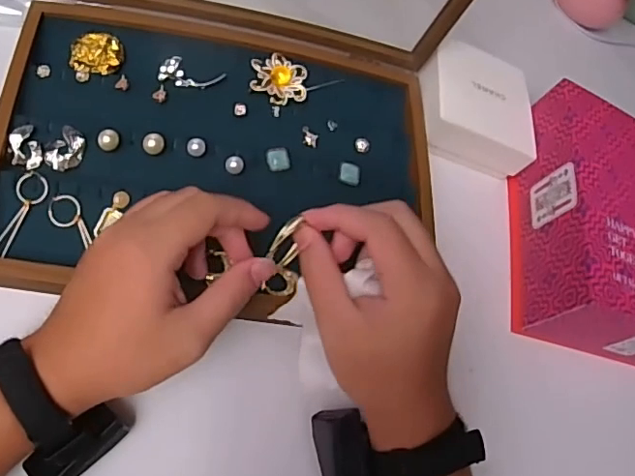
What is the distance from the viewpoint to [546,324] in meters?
0.472

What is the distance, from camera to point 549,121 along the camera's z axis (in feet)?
1.709

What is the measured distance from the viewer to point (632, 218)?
47.6 cm

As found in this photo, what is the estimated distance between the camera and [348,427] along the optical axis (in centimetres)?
37.0

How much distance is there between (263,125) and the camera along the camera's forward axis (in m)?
0.469

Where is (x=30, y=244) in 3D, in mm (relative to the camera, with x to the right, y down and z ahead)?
(-195, 2, 373)

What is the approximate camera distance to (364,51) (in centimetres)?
52.4

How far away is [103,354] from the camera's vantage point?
0.291 m

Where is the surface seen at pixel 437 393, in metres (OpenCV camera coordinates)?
(0.076, 0.093, 0.350)

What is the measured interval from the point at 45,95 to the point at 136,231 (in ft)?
0.596

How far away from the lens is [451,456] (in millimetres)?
352

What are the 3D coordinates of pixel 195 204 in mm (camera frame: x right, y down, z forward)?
(-67, -19, 325)

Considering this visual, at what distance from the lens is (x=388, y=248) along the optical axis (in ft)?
1.080
